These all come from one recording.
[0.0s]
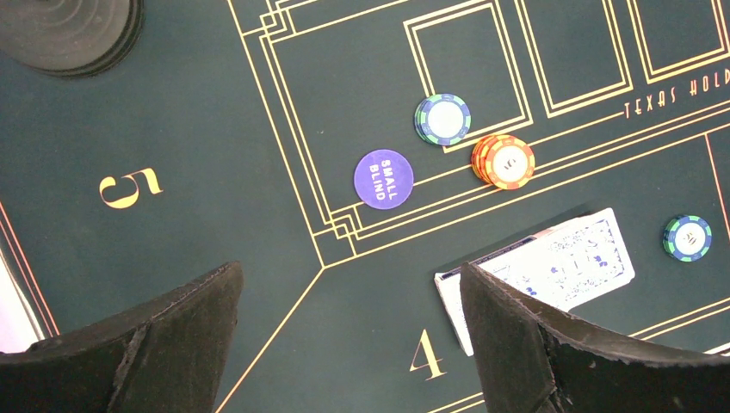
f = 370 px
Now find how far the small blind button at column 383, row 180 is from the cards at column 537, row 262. It's about 13.9 centimeters.
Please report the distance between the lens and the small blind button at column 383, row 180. 29.3 centimeters or so.
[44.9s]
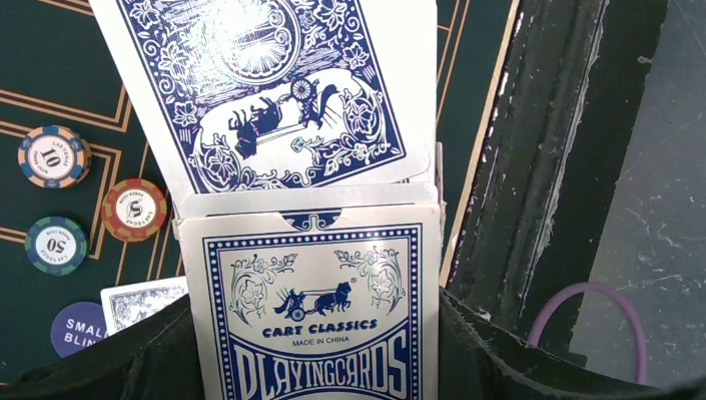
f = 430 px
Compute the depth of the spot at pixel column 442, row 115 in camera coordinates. 32.5 centimeters or so.
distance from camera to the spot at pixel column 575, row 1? 33.1 centimeters, roughly.
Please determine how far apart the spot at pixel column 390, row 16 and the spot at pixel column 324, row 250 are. About 5.8 centimeters, straight-line.
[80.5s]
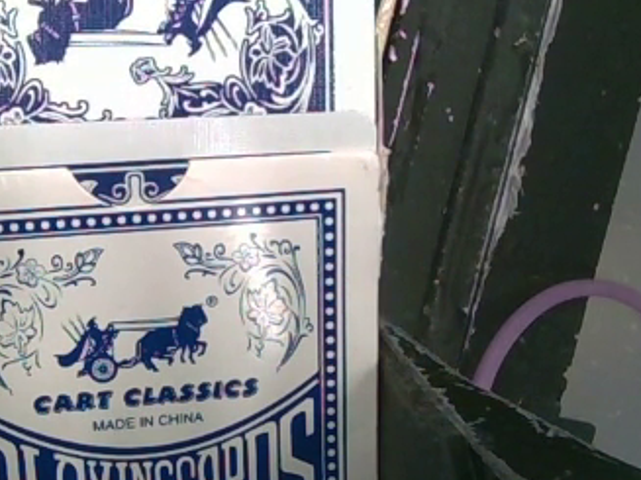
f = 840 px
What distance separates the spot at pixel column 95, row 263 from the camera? Approximately 10.5 centimeters.
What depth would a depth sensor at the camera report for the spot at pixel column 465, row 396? The camera is 10.4 centimeters from the spot at pixel column 465, row 396.
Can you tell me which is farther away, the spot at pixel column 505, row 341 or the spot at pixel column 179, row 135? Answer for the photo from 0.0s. It's the spot at pixel column 179, row 135.
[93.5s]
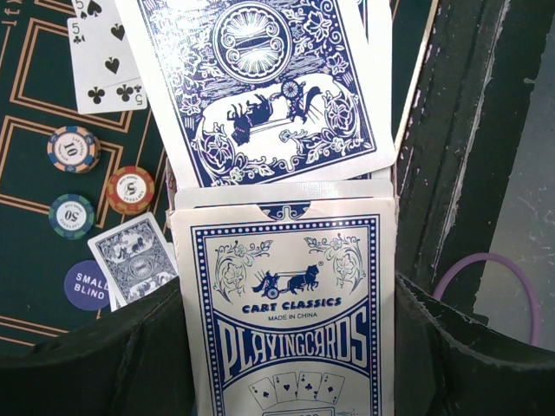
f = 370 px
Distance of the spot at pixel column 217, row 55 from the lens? Roughly 10.5 centimeters.
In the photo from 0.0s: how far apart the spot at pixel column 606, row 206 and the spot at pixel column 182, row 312 Straight line: 33.2 centimeters.
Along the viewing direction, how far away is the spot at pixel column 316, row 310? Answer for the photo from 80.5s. The spot at pixel column 316, row 310 sits about 11.3 centimeters away.
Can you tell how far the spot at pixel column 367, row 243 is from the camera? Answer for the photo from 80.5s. Somewhere near 11.3 centimeters.
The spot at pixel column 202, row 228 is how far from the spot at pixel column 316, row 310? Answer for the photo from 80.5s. Roughly 1.9 centimeters.
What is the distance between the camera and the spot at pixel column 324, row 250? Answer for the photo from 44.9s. Somewhere near 10.7 centimeters.
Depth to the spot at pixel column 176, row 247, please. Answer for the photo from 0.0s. Estimated at 28.7 centimeters.
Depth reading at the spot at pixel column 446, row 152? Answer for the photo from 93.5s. Somewhere near 34.7 centimeters.
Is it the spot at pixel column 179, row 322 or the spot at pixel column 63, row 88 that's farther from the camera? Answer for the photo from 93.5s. The spot at pixel column 63, row 88.
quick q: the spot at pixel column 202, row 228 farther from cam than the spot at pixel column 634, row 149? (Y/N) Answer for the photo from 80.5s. N.
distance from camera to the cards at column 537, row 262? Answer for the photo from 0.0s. Somewhere near 29.3 centimeters.
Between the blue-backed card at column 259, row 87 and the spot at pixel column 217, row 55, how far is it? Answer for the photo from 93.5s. Looks like 1.4 centimeters.
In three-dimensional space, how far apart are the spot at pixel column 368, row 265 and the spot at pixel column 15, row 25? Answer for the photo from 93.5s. About 40.8 centimeters, straight-line.
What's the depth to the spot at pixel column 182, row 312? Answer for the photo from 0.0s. Maybe 9.8 centimeters.
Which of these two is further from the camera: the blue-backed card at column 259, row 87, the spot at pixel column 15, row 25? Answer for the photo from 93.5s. It would be the spot at pixel column 15, row 25.
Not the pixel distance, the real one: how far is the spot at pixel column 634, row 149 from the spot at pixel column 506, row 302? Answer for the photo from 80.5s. I'd say 8.5 centimeters.
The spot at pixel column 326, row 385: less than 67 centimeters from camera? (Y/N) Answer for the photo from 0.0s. Y.
